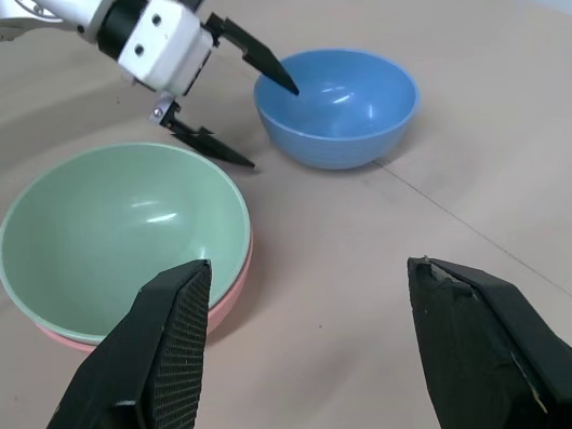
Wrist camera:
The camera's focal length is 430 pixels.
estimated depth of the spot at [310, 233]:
12.7 inches
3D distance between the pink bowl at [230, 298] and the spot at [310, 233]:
4.6 inches
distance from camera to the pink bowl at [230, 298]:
8.7 inches
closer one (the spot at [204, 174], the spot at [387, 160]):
the spot at [204, 174]
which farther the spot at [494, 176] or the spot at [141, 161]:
the spot at [494, 176]
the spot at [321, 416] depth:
9.4 inches
